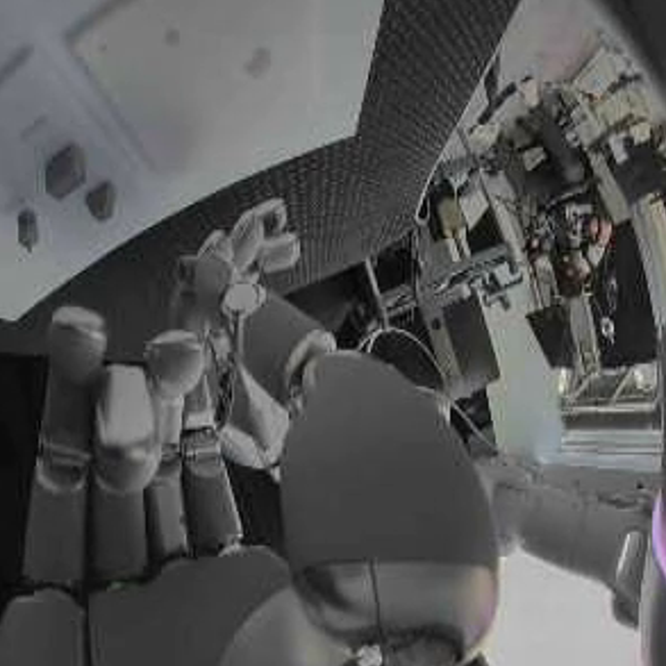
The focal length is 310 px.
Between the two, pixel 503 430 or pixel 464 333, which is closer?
pixel 464 333

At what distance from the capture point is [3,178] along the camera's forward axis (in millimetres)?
98

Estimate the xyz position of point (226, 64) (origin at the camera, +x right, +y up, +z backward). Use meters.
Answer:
(-0.050, 0.121, -0.140)

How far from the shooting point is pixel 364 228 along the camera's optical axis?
1.634 ft

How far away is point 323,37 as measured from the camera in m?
0.156

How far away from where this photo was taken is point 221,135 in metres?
0.188

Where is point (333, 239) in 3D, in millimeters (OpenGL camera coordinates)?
(3, 119, -491)

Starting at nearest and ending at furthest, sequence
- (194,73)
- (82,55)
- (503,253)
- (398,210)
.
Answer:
(82,55)
(194,73)
(398,210)
(503,253)

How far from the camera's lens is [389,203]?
448 millimetres

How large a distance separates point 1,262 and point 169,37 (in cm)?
19.5

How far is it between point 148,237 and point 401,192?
33.4 cm

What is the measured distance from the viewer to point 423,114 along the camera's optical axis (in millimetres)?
279

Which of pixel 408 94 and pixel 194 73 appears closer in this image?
pixel 194 73

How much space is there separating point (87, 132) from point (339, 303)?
1.457 metres

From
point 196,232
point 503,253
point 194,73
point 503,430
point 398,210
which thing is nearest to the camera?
point 194,73

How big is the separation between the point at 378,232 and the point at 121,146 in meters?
0.458

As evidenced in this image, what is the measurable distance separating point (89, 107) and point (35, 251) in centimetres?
12.7

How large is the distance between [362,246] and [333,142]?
328 millimetres

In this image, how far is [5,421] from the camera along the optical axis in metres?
0.230

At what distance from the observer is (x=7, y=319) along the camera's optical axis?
195mm

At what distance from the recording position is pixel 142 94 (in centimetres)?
12.5

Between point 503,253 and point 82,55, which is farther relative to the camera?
point 503,253

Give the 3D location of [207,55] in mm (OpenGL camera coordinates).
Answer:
(-56, 120, -129)
